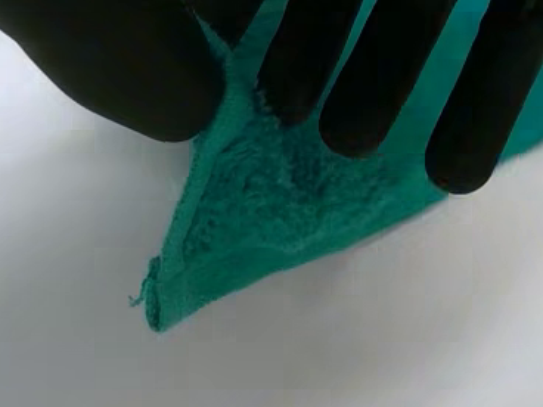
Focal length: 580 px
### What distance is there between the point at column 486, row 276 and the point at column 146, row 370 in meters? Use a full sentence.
The actual distance between the point at column 486, row 276 and the point at column 146, row 370 is close to 0.155 m.

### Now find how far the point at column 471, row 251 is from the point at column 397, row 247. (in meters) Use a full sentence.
The actual distance between the point at column 397, row 247 and the point at column 471, row 251 is close to 0.035 m.

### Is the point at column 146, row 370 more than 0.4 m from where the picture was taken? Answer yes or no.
No.

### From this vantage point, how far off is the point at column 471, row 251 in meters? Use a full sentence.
In this image, the depth of the point at column 471, row 251 is roughly 0.266 m.

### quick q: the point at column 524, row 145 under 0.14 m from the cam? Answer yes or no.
No.

